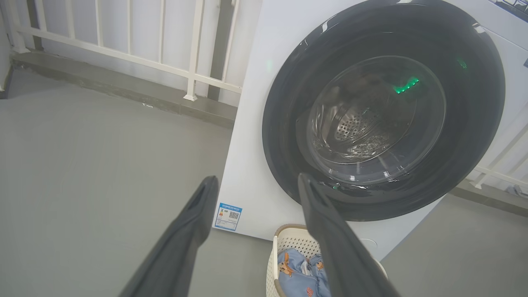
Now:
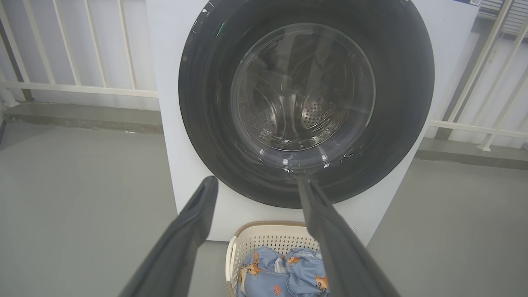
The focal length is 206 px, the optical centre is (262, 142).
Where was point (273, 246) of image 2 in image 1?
[301, 248]
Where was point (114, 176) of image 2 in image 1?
[132, 150]
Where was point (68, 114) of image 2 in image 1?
[80, 73]
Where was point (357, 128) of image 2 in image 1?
[415, 156]
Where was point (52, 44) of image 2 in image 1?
out of view
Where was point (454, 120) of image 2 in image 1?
hidden
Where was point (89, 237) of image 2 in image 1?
[111, 212]
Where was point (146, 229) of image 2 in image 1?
[171, 212]
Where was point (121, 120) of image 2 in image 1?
[137, 91]
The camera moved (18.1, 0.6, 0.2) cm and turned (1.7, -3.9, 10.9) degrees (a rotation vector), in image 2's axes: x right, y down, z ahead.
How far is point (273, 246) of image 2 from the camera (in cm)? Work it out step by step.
In image 1: (301, 248)
Lens distortion: small
Corrected for the turn = (301, 248) rotated by (-1.7, 3.9, -10.9) degrees = (337, 247)
Disparity in x = 337 − 273 = 64 px
Pixels from centre = 337 − 262 = 75 px
Depth = (focal length × move right − pixels from centre × move ahead) / disparity = (206 × 18.1 − 75 × 0.2) / 64 = (3728.6 − 15) / 64 = 3713.6 / 64 = 58.0 cm
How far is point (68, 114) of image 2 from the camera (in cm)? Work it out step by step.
In image 1: (80, 73)
Lens distortion: too large to triangulate
Depth by eye ≈ 125.3 cm
